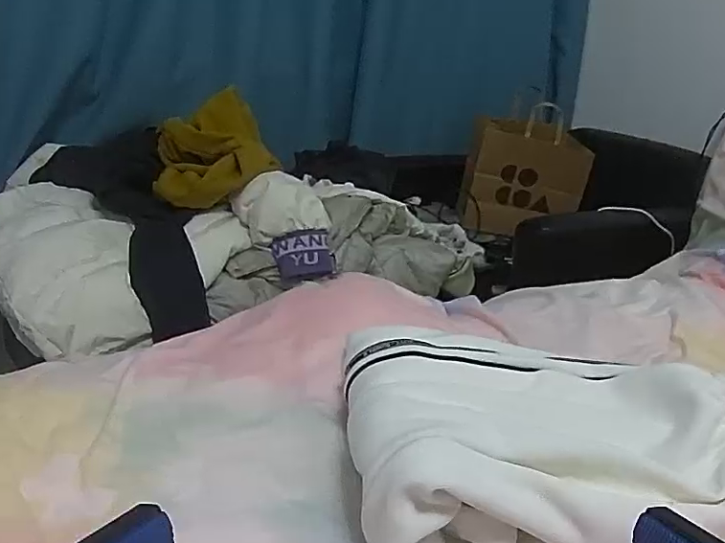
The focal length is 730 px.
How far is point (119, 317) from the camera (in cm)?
107.3
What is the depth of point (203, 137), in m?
1.314
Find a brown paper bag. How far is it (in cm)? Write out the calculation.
Position in the image: (528, 169)
Edges: (468, 157), (586, 181)
Apparent span = √((586 - 468)² + (181 - 157)²) = 120 px
Real span ≈ 31.7 cm
Distance = focal length × real span / apparent span = 730 × 31.7 / 120 = 192.8 cm
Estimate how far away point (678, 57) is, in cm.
182.1
